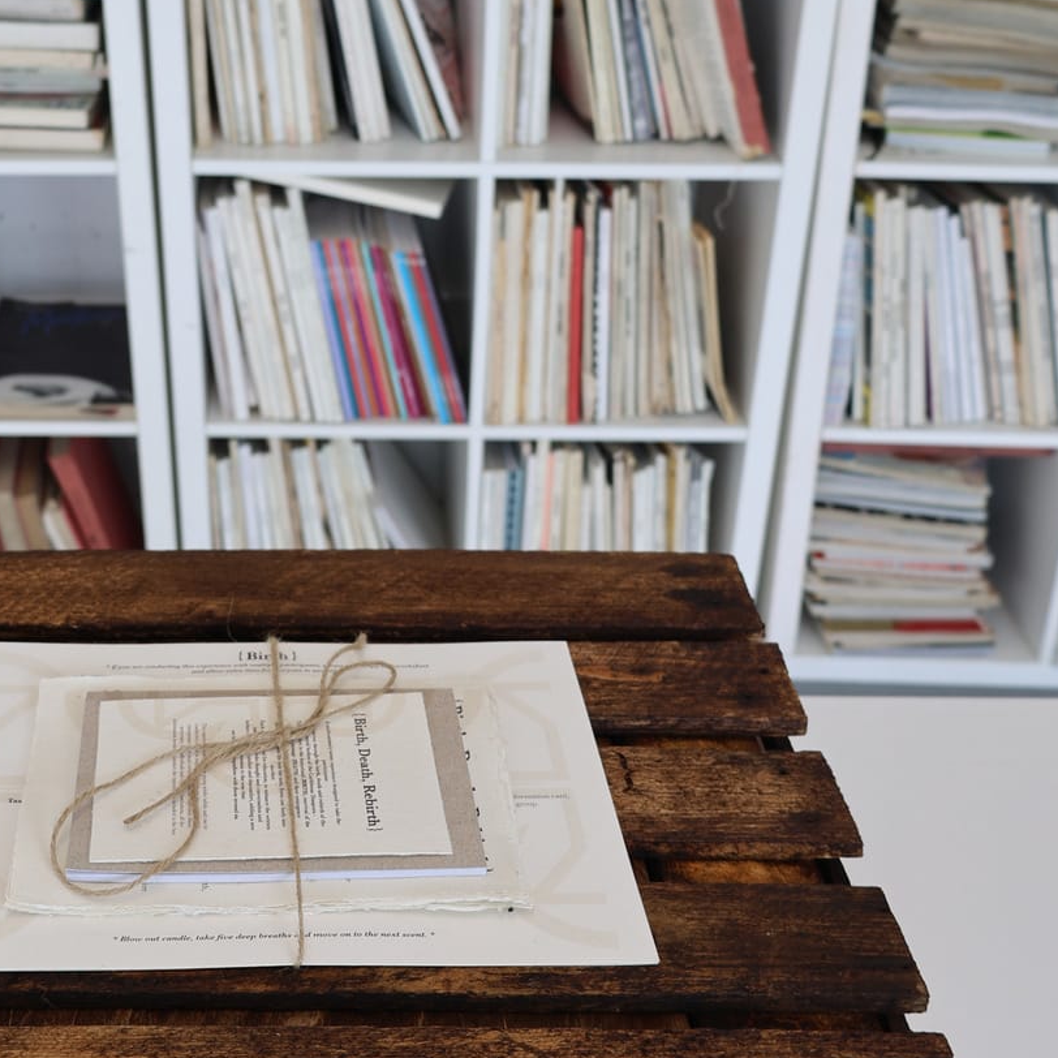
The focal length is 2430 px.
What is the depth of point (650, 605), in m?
1.314
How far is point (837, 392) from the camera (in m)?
2.387
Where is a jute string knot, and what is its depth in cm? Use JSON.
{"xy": [236, 749], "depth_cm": 115.0}
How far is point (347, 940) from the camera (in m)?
1.048
